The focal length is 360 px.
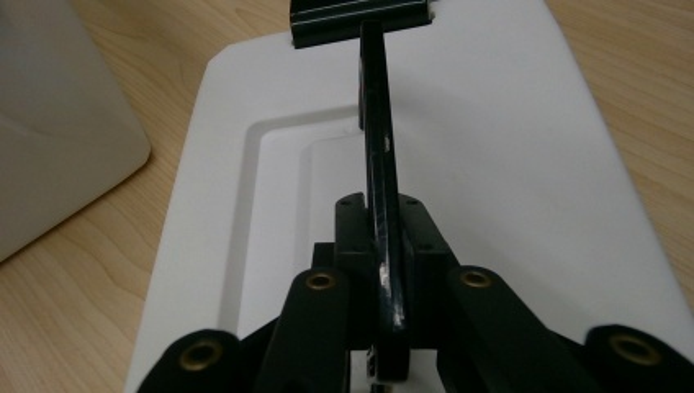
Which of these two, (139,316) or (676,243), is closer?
(676,243)

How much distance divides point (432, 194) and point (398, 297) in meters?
0.101

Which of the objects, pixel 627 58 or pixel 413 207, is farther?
pixel 627 58

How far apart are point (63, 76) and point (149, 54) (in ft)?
0.393

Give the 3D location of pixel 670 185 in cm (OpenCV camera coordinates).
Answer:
(16.4, -0.5, 17.9)

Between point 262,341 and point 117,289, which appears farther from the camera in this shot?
point 117,289

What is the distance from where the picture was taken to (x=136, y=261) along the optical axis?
0.673ft

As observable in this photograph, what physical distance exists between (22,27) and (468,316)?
0.196m

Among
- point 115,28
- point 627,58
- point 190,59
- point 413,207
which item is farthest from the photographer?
point 115,28

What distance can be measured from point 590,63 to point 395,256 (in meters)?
0.209

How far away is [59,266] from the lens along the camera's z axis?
21.0 centimetres

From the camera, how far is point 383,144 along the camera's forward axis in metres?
0.092

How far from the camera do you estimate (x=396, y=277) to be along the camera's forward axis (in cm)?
7.9

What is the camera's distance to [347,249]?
0.077m

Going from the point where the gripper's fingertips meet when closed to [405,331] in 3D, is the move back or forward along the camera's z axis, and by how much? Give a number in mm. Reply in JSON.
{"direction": "back", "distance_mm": 38}

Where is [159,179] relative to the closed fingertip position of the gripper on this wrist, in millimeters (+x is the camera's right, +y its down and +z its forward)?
(-127, -17, 111)

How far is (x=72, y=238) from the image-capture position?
0.216 metres

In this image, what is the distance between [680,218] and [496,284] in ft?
0.557

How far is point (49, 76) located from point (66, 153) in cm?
4.5

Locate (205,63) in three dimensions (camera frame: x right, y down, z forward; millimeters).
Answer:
(-101, -96, 255)

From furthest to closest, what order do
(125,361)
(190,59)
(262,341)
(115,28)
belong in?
(115,28) → (190,59) → (125,361) → (262,341)

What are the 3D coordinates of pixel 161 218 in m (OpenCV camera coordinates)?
(-0.111, 0.014, 0.213)

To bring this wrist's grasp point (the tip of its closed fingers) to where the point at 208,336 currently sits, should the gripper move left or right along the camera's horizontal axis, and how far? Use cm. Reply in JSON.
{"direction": "left", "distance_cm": 3.2}

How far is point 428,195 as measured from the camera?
0.562 feet

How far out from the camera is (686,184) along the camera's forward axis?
178 millimetres

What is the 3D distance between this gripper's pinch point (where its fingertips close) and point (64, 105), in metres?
0.158

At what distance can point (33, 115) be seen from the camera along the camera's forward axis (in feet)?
0.523
